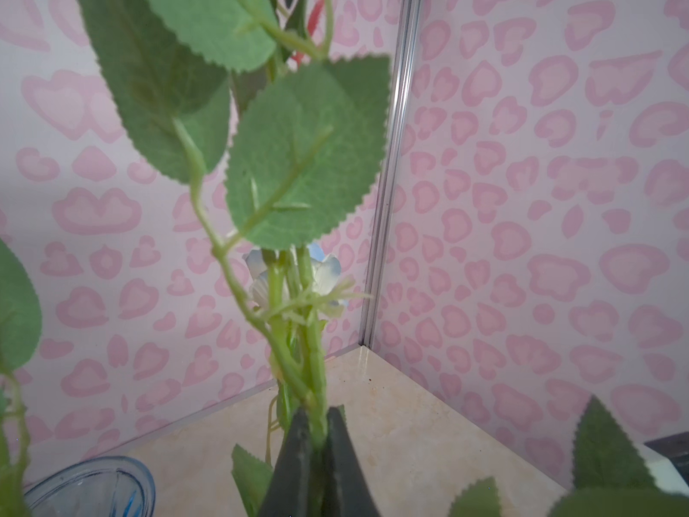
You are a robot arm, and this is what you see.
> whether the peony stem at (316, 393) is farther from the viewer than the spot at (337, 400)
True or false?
false
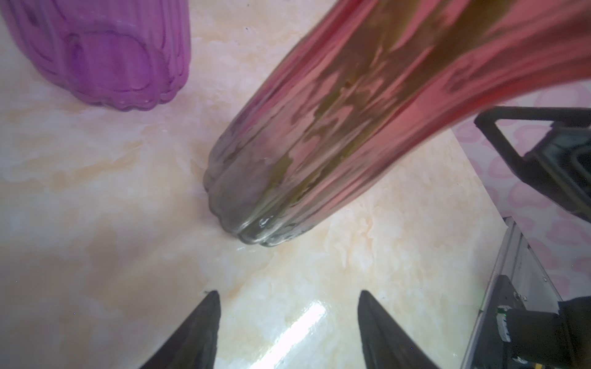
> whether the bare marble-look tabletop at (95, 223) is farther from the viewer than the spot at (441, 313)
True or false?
false
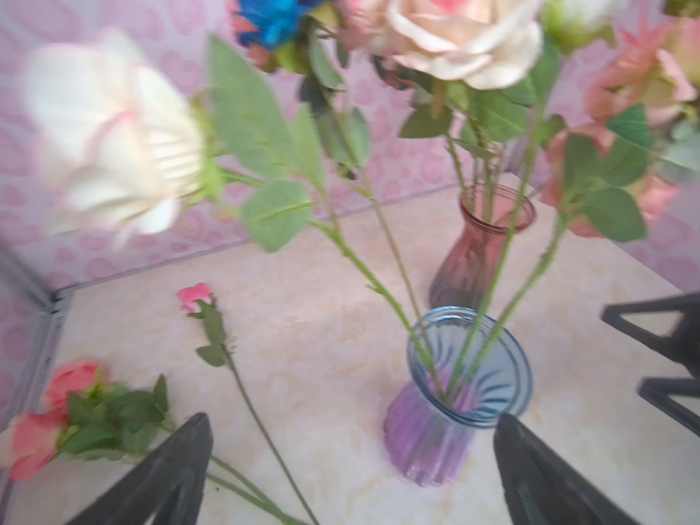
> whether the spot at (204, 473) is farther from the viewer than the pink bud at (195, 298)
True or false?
false
